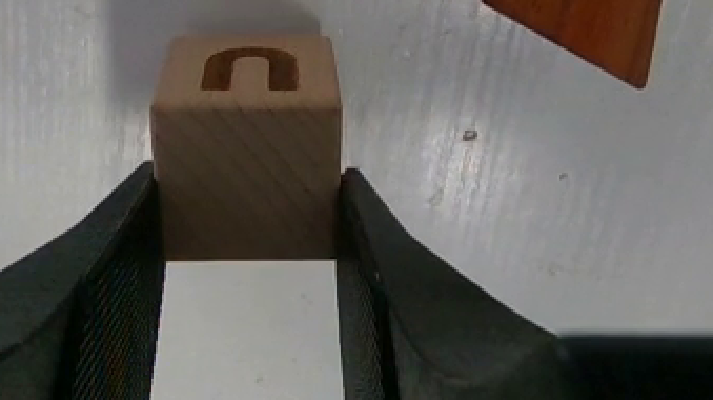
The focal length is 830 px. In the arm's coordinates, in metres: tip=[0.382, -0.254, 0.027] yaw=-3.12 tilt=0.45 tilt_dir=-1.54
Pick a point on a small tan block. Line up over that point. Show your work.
Small tan block: pixel (249, 116)
Where the gripper would land: (252, 183)
Gap right in the image ≈ 0.000 m
Gap up in the image ≈ 0.021 m
Image right, in the arm's axes = (cos(yaw), sin(yaw)) = (cos(-3.12), sin(-3.12)) = (-1.000, -0.022)
Image up, in the arm's axes = (-sin(yaw), cos(yaw)) = (0.022, -1.000)
Move = gap right × image right + gap up × image up = 0.000 × (-1.000, -0.022) + 0.021 × (0.022, -1.000) = (0.000, -0.021) m
New position = tip + move = (0.382, -0.254) + (0.000, -0.021) = (0.382, -0.275) m
Distance to move = √(0.000² + (-0.021)²) = 0.021 m
Lined up before moving (within 0.02 m)? 0.021 ≥ 0.02, so no
